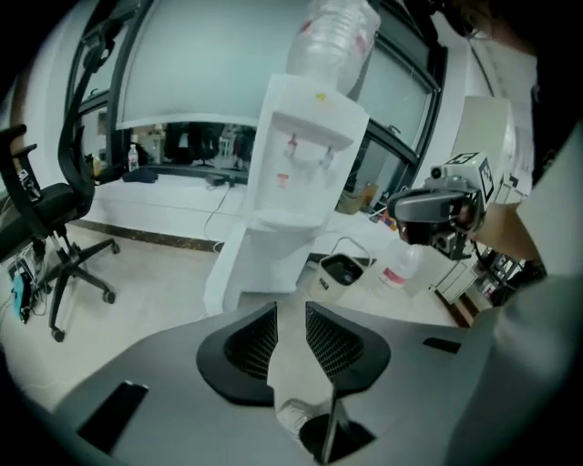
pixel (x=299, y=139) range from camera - 0.35m.
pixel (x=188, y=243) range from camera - 0.75m.
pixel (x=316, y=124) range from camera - 0.31m.
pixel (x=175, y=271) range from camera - 0.61m.
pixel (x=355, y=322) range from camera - 0.07m.
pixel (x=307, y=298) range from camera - 0.74m.
